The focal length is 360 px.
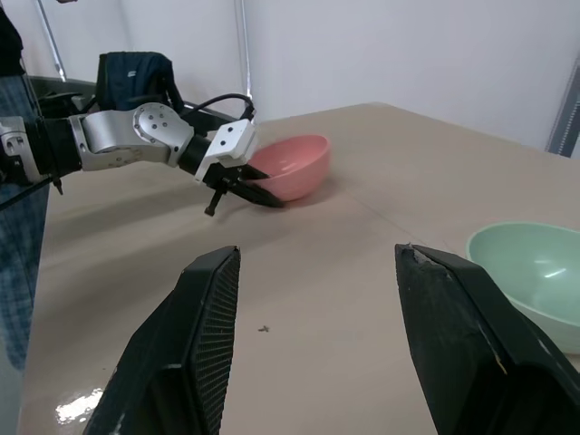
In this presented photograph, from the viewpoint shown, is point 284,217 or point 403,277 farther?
point 284,217

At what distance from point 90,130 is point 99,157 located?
2.9 centimetres

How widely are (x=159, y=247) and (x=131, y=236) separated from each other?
0.049 m

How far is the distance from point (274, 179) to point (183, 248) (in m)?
0.135

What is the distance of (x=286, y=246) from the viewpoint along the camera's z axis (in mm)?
397

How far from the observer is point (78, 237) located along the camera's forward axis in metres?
0.435

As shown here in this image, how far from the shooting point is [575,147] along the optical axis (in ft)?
2.316

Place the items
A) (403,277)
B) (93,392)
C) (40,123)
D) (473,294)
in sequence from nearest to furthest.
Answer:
1. (473,294)
2. (403,277)
3. (93,392)
4. (40,123)

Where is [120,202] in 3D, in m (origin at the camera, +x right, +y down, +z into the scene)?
(-0.233, -0.021, 0.503)

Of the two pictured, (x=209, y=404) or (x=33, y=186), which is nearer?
(x=209, y=404)

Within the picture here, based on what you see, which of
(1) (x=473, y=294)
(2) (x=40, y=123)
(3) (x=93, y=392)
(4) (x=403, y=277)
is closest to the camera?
(1) (x=473, y=294)

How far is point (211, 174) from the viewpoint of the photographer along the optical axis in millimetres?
405

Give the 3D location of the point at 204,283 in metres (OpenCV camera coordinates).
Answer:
(-0.017, 0.014, 0.074)

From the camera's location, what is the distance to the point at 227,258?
0.289 feet

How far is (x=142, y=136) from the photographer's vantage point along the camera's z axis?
391mm

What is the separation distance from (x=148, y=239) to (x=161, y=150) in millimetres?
106

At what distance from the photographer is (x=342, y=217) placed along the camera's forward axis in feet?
1.448

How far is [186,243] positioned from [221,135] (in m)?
0.129

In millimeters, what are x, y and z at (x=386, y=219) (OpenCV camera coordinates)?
(123, 3, 435)

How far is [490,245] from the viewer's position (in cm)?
31.2

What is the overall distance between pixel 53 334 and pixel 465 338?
1.145 feet

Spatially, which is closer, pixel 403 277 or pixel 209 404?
pixel 209 404

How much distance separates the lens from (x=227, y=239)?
41.3 cm
